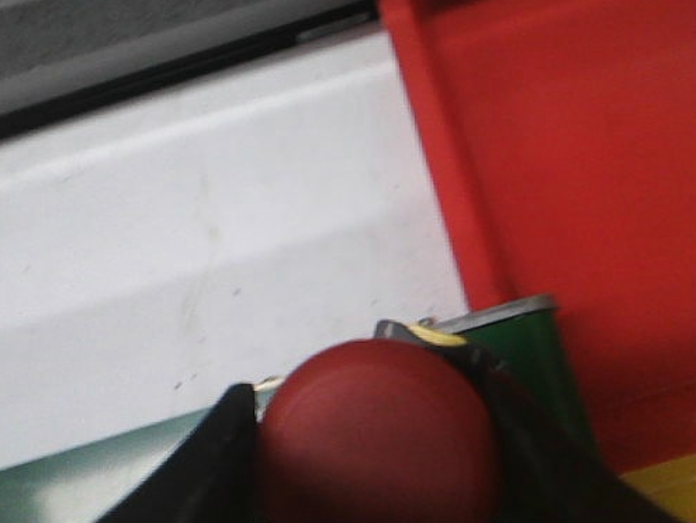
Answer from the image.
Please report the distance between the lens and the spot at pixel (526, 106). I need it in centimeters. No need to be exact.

33 centimeters

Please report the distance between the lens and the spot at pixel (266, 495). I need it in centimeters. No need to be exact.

9 centimeters

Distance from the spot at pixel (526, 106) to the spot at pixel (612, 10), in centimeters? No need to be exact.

7 centimeters

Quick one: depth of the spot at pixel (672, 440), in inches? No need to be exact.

10 inches

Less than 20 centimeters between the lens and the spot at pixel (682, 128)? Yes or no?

no

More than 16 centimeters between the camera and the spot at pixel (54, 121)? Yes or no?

yes

